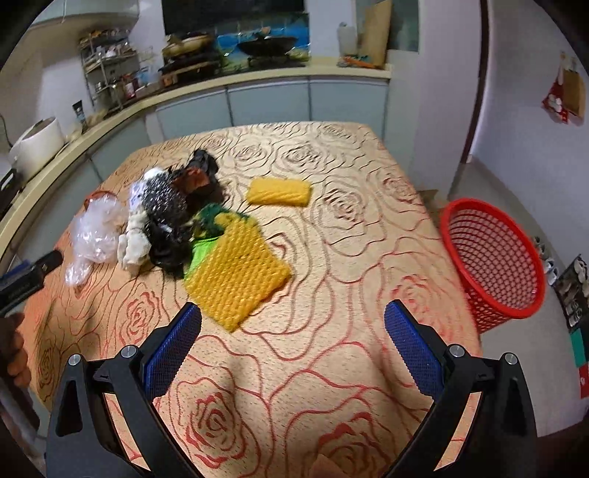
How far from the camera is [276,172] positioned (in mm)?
328

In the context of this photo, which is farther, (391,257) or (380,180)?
(380,180)

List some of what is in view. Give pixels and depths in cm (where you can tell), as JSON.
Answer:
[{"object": "flat yellow mesh sheet", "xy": [239, 276]}, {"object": "red mesh basket", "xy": [493, 257]}, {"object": "rose-patterned worktop", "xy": [331, 235], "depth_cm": 23.6}]

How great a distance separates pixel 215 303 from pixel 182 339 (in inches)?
3.29

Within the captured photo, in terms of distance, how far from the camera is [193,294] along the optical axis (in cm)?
16.3

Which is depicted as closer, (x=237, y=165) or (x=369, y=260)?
(x=369, y=260)

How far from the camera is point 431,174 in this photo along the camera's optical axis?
2.957 ft

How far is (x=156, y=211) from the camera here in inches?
8.68

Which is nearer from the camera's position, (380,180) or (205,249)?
(205,249)

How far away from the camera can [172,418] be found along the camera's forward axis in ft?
0.380

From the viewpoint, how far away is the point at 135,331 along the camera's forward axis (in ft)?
0.550

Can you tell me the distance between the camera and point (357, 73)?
787 mm

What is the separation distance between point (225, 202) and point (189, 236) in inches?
3.64

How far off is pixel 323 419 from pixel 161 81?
5.511 ft

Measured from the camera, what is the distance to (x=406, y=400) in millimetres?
121

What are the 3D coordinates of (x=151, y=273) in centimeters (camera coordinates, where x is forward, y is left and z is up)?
(21.5, 15.6, -3.5)

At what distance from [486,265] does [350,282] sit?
0.328 meters

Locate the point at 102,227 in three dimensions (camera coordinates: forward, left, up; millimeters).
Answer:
(213, 243, 18)
